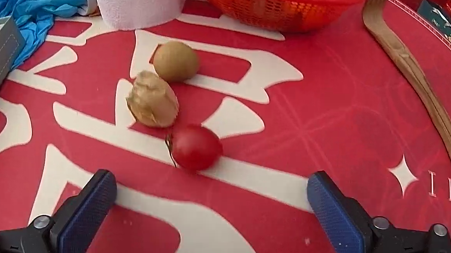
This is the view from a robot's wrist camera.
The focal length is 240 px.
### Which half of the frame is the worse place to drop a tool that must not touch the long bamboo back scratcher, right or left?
right

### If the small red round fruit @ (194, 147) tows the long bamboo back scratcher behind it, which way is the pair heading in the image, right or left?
left

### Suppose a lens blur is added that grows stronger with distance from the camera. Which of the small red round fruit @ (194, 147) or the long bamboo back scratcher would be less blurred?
the small red round fruit

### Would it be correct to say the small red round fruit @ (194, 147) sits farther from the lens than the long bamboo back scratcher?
no

